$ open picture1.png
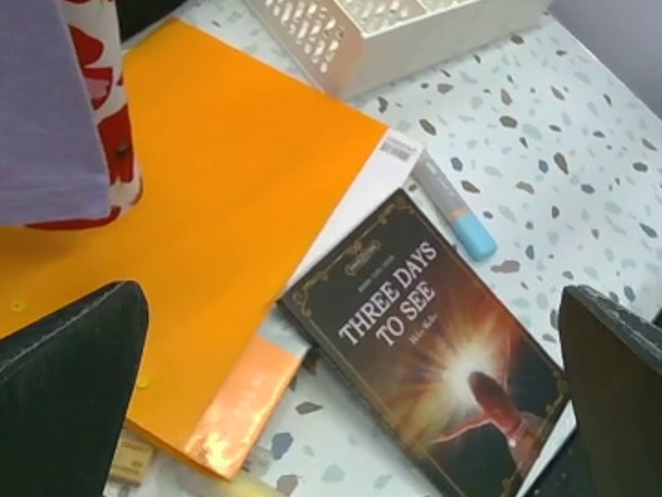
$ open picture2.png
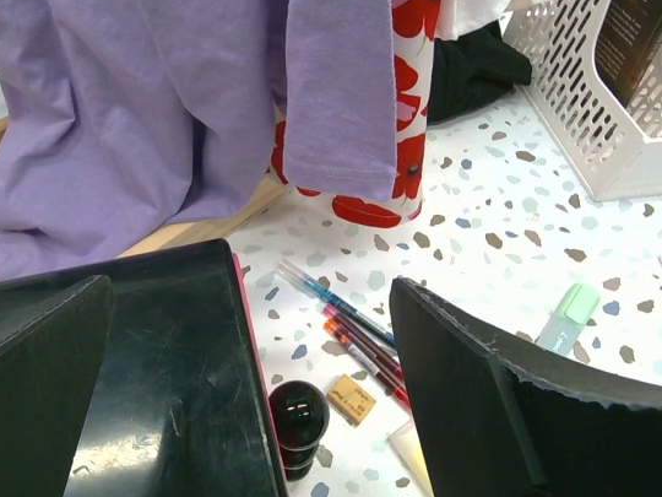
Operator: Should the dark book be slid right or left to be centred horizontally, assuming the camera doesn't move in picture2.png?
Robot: left
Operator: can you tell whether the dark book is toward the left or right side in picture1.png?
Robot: right
